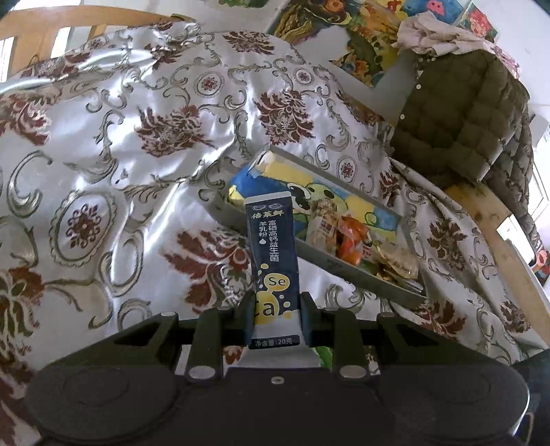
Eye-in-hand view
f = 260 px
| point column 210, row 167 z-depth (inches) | 15.5 |
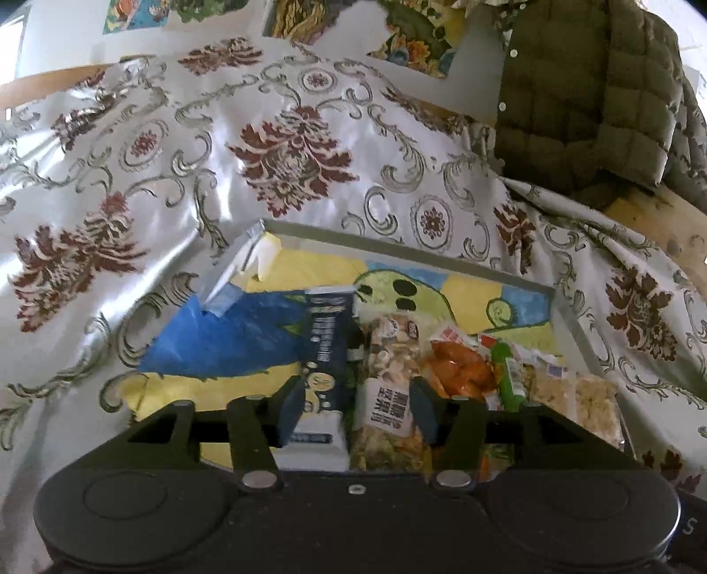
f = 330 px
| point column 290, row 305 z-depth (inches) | 11.2 |
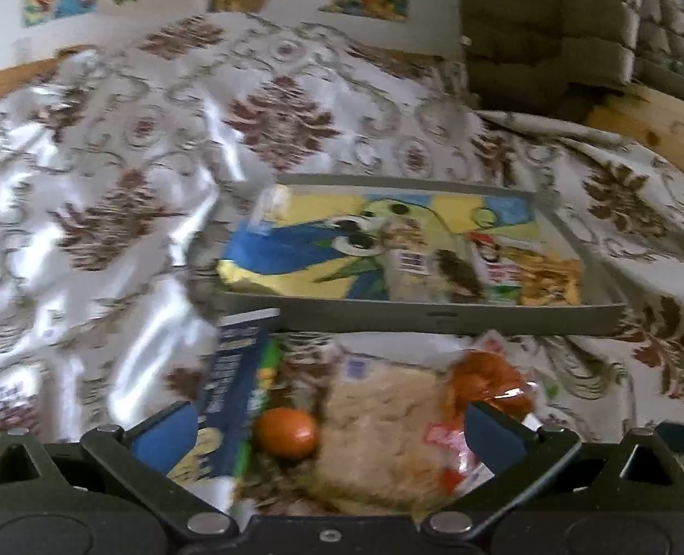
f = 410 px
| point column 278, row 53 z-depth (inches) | 24.9 |
